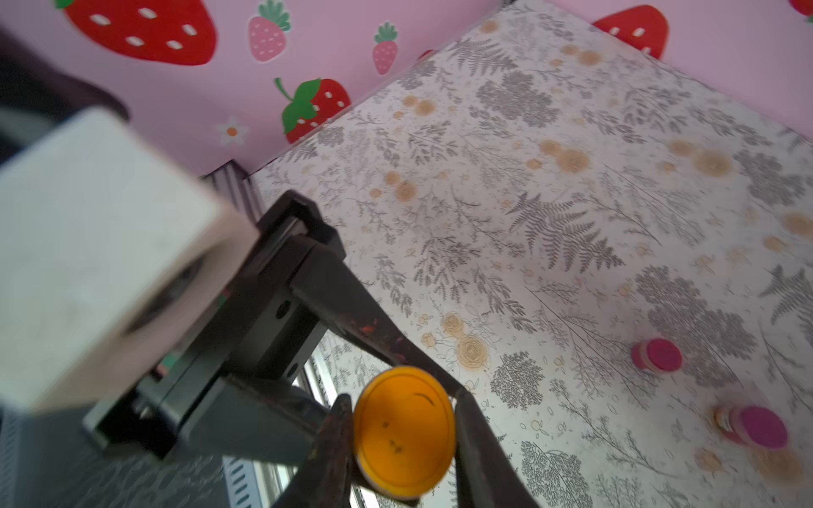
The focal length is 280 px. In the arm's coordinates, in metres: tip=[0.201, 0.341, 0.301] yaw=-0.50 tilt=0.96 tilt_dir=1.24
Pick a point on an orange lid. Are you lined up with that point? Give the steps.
Orange lid: at (405, 433)
Going straight down, the gripper lands at: (403, 411)
Gap right in the picture ~ 0.003 m
Gap up in the picture ~ -0.005 m
Picture right, in the arm's axes = (cos(yaw), sin(yaw)) = (cos(-0.50), sin(-0.50)) = (0.878, -0.479)
Picture up, in the arm's axes = (-sin(yaw), cos(yaw)) = (0.479, 0.878)
Move = gap right * picture right + gap up * picture up = 0.003 * (0.878, -0.479) + (-0.005) * (0.479, 0.878) = (0.000, -0.006) m
Goal = tip + move = (0.201, 0.341) + (0.000, -0.006) = (0.201, 0.335) m
Length of the move = sqrt(0.000**2 + (-0.006)**2) = 0.006 m
Lined up (within 0.02 m)? 0.006 < 0.02, so yes
